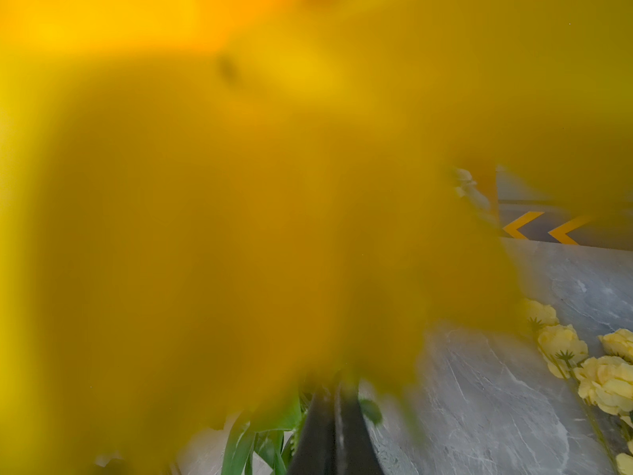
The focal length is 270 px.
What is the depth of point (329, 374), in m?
0.211
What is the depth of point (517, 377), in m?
0.391
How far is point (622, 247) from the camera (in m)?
0.483
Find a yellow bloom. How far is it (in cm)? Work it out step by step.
Location: (616, 381)
Endpoints: (606, 412), (626, 361)
Apparent span = sqrt((626 - 606)^2 + (412 - 361)^2) = 55 px
True span: about 6.1 cm
Distance = focal length * true span / apparent span = 270 * 6.1 / 55 = 29.9 cm
